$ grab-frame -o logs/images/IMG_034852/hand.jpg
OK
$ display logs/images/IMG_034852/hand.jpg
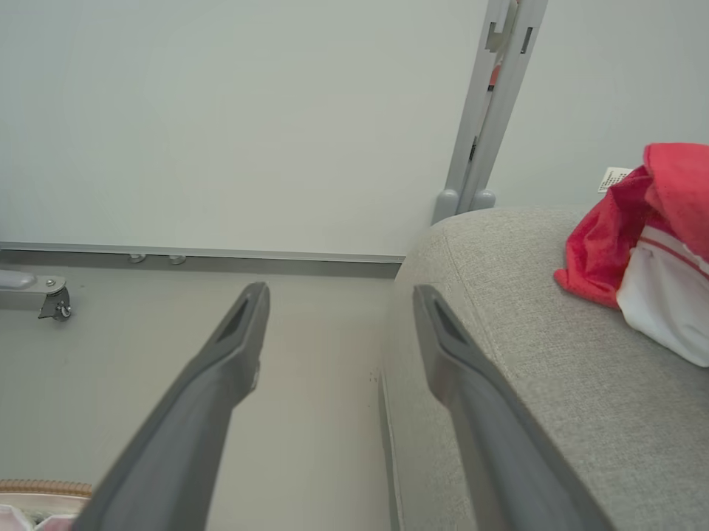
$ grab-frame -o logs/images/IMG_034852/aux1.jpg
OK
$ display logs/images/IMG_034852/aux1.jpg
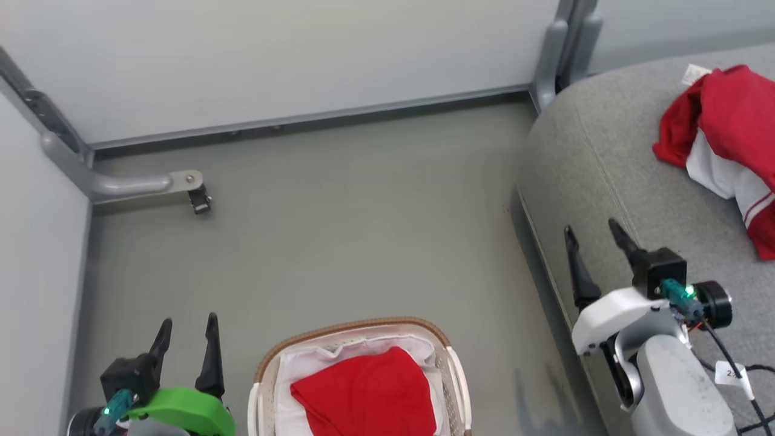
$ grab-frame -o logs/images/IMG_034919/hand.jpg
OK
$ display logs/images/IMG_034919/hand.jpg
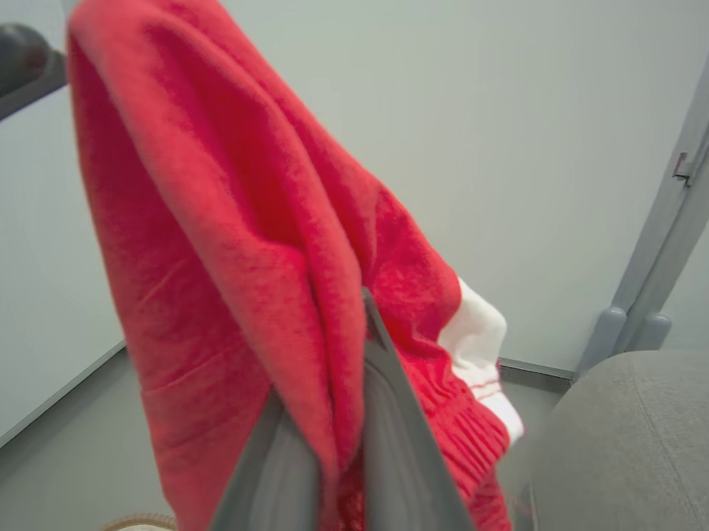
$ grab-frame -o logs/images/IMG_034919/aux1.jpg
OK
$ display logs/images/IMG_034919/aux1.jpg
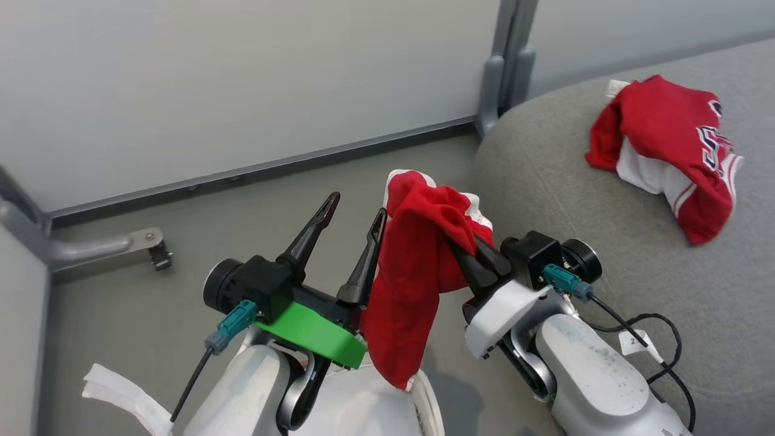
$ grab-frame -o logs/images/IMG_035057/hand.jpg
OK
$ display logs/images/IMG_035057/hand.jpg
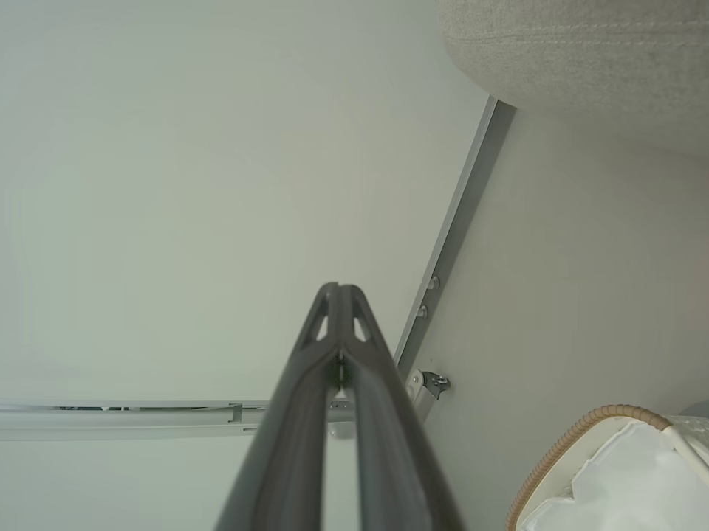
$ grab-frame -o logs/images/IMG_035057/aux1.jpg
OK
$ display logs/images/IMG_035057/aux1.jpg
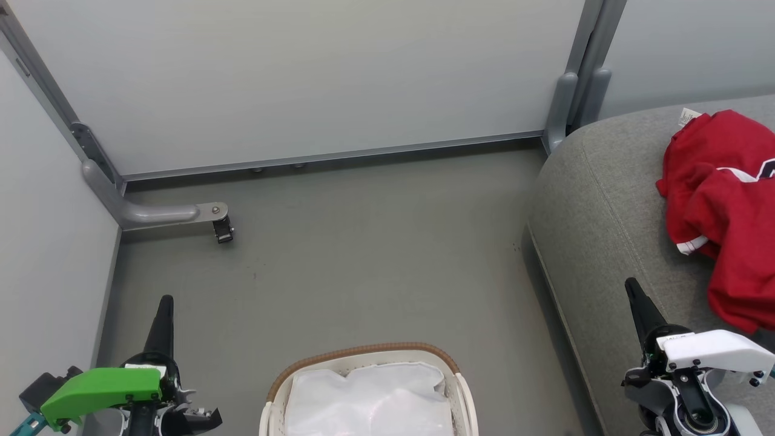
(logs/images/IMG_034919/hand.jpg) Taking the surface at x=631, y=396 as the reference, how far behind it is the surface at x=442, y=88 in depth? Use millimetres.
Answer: 228
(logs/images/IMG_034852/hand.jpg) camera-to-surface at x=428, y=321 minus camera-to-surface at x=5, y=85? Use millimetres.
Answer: -491
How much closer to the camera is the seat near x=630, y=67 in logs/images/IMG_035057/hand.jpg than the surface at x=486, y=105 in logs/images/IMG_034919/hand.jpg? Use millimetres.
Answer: 389
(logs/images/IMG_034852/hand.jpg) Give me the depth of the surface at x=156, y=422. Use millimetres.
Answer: 63
